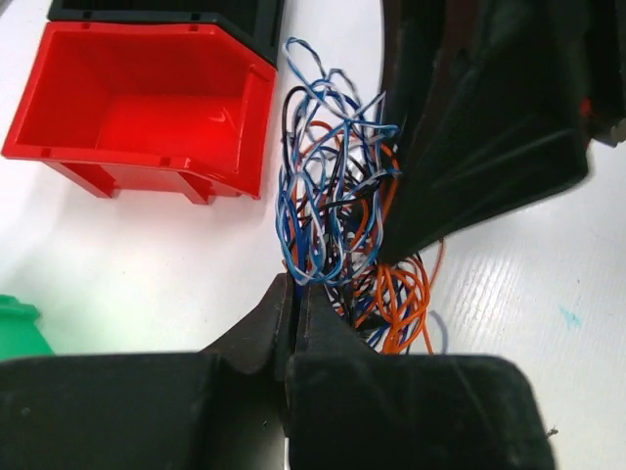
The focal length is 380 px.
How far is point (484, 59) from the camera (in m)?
0.113
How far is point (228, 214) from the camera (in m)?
0.330
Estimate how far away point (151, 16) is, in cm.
29.4
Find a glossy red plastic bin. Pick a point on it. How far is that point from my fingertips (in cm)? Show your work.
Where the fingertips would meet: pixel (300, 282), depth ≈ 14.9 cm
Glossy red plastic bin: pixel (131, 107), depth ≈ 36.4 cm
Forward = object depth − fingertip depth = 36.4 − 14.9 = 21.5 cm
Right of the fingertips ≈ -17.1 cm
Down from the fingertips ≈ -14.4 cm
Distance = √(forward² + right² + down²) = √(21.5² + (-17.1)² + (-14.4)²) = 31.0 cm
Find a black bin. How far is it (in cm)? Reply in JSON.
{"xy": [252, 22], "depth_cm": 33.5}
